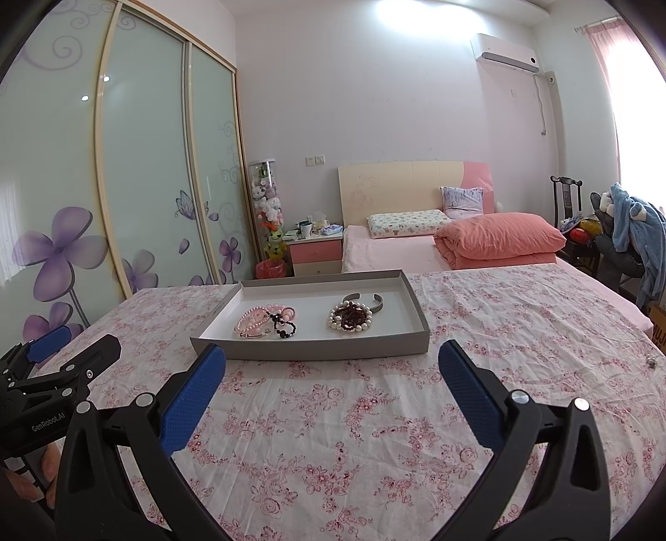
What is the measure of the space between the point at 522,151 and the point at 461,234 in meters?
1.92

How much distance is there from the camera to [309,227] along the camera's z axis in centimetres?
219.4

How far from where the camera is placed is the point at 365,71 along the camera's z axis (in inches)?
72.92

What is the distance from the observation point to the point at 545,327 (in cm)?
27.9

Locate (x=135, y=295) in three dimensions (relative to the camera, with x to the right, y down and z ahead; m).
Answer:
(-0.588, 0.075, 0.597)

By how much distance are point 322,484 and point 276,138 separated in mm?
2485

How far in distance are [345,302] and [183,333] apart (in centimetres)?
29.4

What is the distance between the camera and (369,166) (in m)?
2.13

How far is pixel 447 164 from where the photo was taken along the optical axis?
2.05 meters

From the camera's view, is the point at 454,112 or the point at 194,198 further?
the point at 454,112

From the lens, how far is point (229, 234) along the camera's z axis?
194.8 cm

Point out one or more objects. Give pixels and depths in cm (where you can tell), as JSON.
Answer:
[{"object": "shallow grey tray", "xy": [308, 348], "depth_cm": 30.0}, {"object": "silver cuff", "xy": [366, 301]}, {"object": "black bead string", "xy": [284, 323]}]

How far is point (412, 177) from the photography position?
2.12 meters

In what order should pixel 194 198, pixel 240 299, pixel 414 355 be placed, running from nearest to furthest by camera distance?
pixel 414 355, pixel 240 299, pixel 194 198

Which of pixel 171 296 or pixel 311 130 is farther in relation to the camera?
pixel 311 130

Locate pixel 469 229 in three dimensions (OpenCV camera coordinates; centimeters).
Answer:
(69.5, -20.4, 116.1)

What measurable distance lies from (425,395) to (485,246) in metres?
1.08

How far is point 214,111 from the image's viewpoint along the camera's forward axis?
1.64 metres
